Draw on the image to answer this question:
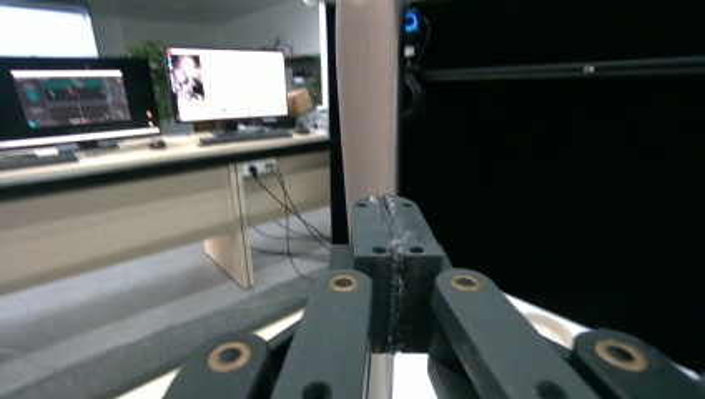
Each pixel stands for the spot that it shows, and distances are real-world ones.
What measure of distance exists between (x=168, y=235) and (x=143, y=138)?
0.477 meters

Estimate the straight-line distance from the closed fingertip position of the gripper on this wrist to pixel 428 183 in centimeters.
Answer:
135.6

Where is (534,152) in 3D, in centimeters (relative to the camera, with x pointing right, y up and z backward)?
(57.7, 14.7, -112.4)

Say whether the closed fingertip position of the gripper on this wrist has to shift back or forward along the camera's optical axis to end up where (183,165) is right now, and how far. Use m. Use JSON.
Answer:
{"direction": "forward", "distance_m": 0.886}

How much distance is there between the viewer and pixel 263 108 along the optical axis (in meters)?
1.825

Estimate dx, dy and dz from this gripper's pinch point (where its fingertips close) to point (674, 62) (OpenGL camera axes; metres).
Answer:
(0.762, 0.333, -0.743)

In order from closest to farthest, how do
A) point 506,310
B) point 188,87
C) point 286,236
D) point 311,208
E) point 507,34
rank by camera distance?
point 506,310
point 507,34
point 188,87
point 311,208
point 286,236

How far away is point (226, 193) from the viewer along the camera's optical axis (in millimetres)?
1538

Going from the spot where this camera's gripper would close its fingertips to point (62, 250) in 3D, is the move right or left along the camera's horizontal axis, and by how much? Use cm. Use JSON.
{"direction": "left", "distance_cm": 98.8}

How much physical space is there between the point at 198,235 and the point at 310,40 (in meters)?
3.737

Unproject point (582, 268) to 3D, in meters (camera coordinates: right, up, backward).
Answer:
(0.700, -0.210, -1.079)

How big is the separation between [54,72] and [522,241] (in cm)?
178.4

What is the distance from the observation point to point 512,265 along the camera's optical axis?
124.0 cm

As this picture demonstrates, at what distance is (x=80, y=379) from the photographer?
3.887ft

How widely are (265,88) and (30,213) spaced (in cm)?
106.6

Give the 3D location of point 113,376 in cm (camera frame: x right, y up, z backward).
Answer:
(-79.1, -59.4, -119.4)

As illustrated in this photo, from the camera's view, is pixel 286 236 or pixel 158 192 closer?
pixel 158 192

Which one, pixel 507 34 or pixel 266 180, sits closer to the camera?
pixel 507 34

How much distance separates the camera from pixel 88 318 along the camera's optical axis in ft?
4.919

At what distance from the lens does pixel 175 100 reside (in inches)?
61.90

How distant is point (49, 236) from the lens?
1.179m

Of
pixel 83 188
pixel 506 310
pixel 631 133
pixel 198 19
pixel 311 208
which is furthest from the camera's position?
pixel 198 19

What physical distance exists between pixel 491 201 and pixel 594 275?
1.225 ft

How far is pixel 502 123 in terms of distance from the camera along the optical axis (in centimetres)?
117.5

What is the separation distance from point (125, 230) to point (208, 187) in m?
0.337

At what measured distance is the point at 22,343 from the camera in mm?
1353

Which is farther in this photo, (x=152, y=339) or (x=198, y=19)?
(x=198, y=19)
